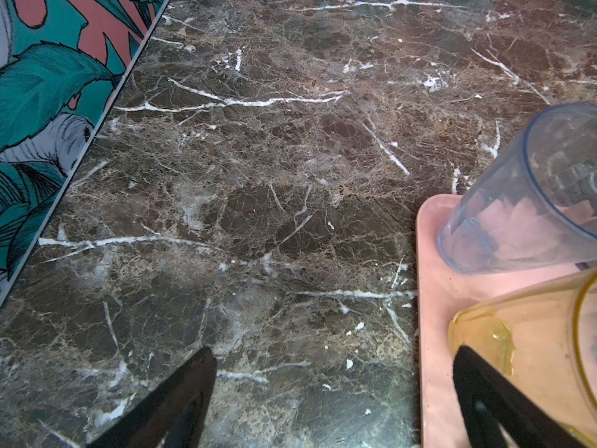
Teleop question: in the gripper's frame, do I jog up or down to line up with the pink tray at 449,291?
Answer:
Move down.
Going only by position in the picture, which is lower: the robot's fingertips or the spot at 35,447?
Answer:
The spot at 35,447 is lower in the picture.
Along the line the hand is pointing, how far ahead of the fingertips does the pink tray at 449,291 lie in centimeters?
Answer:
About 12.6 centimeters, forward only.
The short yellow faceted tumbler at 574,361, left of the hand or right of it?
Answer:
Right, no doubt.
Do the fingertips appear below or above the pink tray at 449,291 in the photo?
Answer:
In the photo, the fingertips are below the pink tray at 449,291.
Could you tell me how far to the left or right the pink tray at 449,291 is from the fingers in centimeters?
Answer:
Around 11.7 centimeters right.
